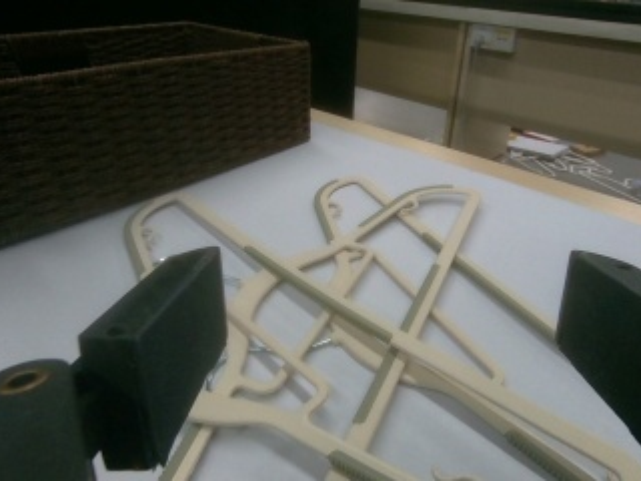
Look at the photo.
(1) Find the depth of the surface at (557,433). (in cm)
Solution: I'd say 21.2 cm.
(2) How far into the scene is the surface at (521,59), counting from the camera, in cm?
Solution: 152.3 cm or so.
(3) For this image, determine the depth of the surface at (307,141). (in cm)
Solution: 57.9 cm, roughly.
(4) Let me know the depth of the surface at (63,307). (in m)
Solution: It's about 0.310 m away.
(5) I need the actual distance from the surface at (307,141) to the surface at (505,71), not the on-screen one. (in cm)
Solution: It comes to 133.7 cm.
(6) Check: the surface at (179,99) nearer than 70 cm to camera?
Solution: yes
